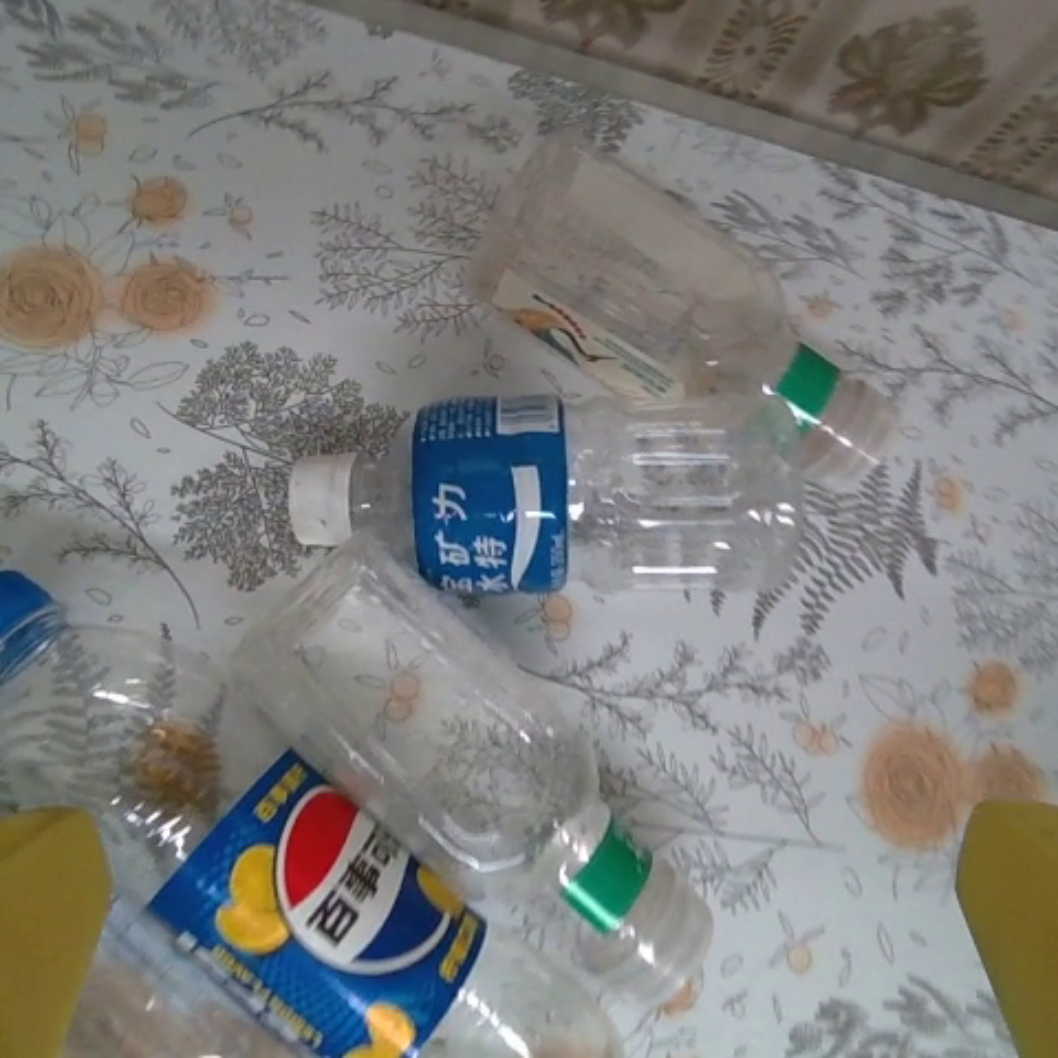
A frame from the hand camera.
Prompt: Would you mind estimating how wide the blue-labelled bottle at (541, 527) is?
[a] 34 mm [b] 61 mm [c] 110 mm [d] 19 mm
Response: b

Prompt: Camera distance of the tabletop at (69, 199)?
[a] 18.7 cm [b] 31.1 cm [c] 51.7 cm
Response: b

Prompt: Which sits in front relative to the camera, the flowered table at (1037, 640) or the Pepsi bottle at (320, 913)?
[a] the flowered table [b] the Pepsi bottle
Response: b

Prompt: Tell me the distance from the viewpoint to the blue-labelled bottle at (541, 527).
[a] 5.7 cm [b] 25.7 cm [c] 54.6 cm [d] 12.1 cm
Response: b

